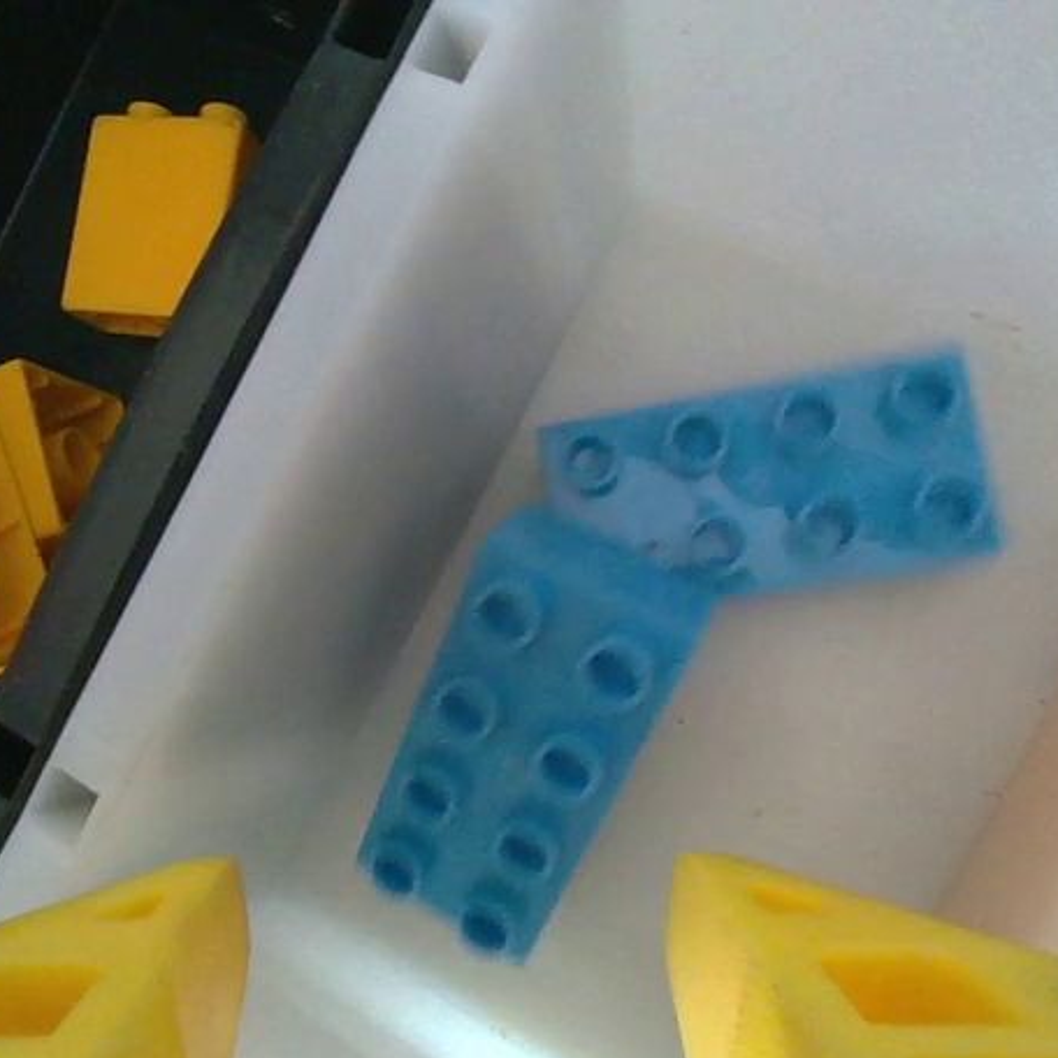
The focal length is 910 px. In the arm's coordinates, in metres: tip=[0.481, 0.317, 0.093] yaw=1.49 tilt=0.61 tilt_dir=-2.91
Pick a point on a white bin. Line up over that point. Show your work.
White bin: pixel (822, 766)
Spot straight below the gripper: (510, 834)
Error right in the image ≈ 0.049 m
Error up in the image ≈ 0.007 m
Image right, in the arm's axes = (cos(yaw), sin(yaw)) = (cos(1.49), sin(1.49)) = (0.081, 0.997)
Image up, in the arm's axes = (-sin(yaw), cos(yaw)) = (-0.997, 0.081)
Move = error right · image right + error up · image up = 0.049 · (0.081, 0.997) + 0.007 · (-0.997, 0.081) = (-0.003, 0.049) m
Goal = tip + move = (0.481, 0.317) + (-0.003, 0.049) = (0.478, 0.366) m
Distance to move = √((-0.003)² + 0.049²) = 0.049 m
Lined up before moving (within 0.02 m)? 0.049 ≥ 0.02, so no
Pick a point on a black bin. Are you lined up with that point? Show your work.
Black bin: pixel (158, 448)
Spot straight below the gripper: (510, 834)
Error right in the image ≈ -0.030 m
Error up in the image ≈ 0.047 m
Image right, in the arm's axes = (cos(yaw), sin(yaw)) = (cos(1.49), sin(1.49)) = (0.081, 0.997)
Image up, in the arm's axes = (-sin(yaw), cos(yaw)) = (-0.997, 0.081)
Move = error right · image right + error up · image up = -0.030 · (0.081, 0.997) + 0.047 · (-0.997, 0.081) = (-0.049, -0.026) m
Goal = tip + move = (0.481, 0.317) + (-0.049, -0.026) = (0.432, 0.291) m
Distance to move = √((-0.049)² + (-0.026)²) = 0.055 m
Lined up (within 0.02 m)? 0.055 ≥ 0.02, so no
